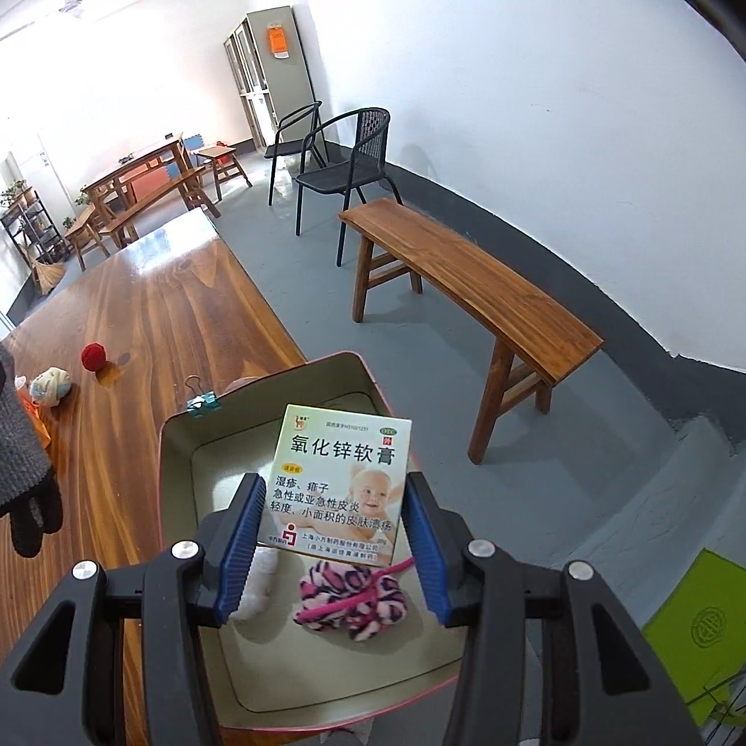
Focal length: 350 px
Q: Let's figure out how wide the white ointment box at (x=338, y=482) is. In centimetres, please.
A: 4.3 centimetres
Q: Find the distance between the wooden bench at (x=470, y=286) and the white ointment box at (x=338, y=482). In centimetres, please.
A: 86.9 centimetres
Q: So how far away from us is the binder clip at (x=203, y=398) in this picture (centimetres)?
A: 27.3 centimetres
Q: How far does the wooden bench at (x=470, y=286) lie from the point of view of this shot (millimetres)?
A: 839 millimetres
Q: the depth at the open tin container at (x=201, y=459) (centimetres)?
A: 30.7 centimetres
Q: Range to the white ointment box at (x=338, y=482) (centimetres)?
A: 10.7 centimetres
